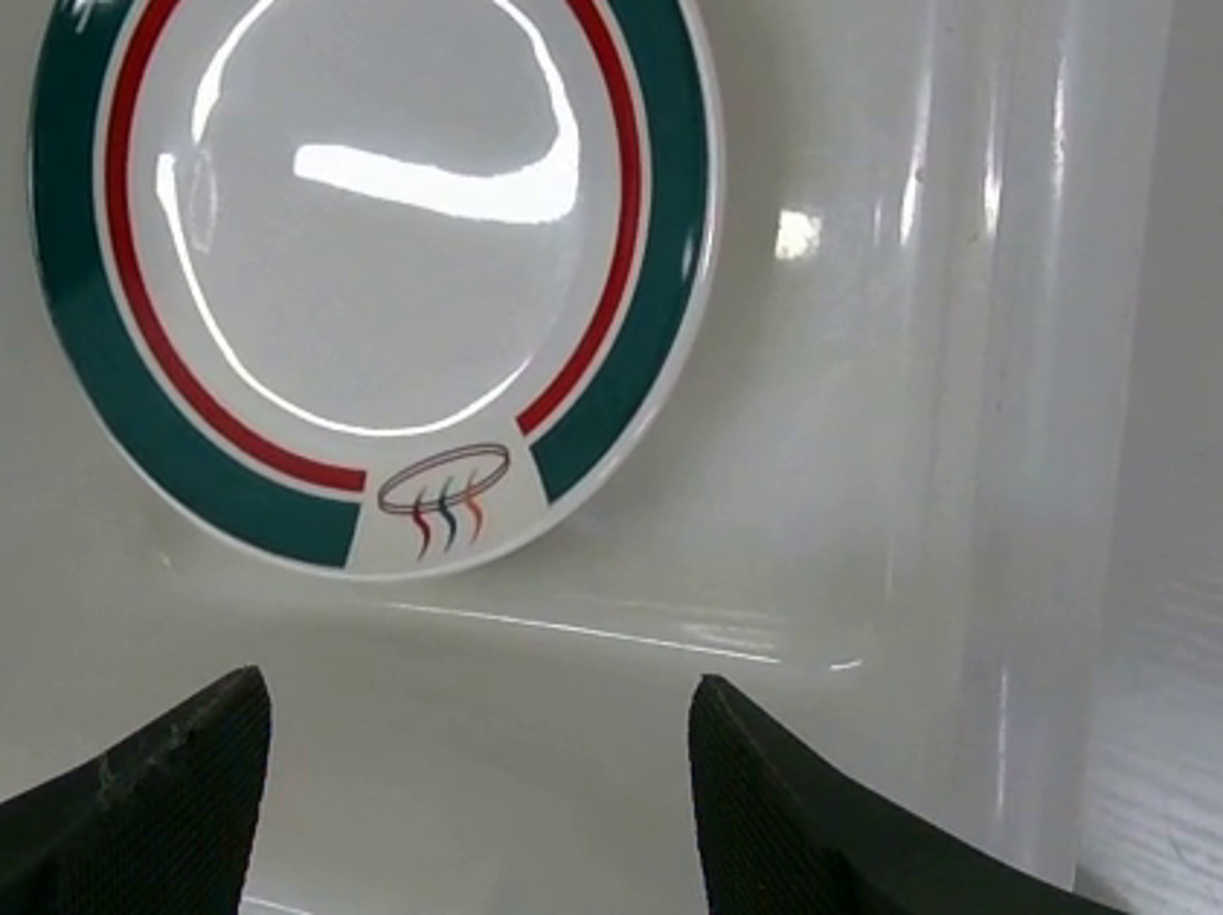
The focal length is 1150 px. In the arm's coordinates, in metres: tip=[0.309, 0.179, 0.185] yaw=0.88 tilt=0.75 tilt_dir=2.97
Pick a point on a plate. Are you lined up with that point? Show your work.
Plate: pixel (373, 137)
Going straight down, the gripper lands at: (769, 488)
Error right in the picture ≈ -0.103 m
Error up in the picture ≈ 0.089 m
Picture right, in the arm's axes = (cos(yaw), sin(yaw)) = (cos(0.88), sin(0.88)) = (0.637, 0.771)
Picture up, in the arm's axes = (-sin(yaw), cos(yaw)) = (-0.771, 0.637)
Move = error right * picture right + error up * picture up = -0.103 * (0.637, 0.771) + 0.089 * (-0.771, 0.637) = (-0.134, -0.023) m
Goal = tip + move = (0.309, 0.179) + (-0.134, -0.023) = (0.175, 0.156) m
Length of the move = sqrt((-0.134)^2 + (-0.023)^2) = 0.136 m
Lined up (within 0.02 m)? 0.136 >= 0.02, so no
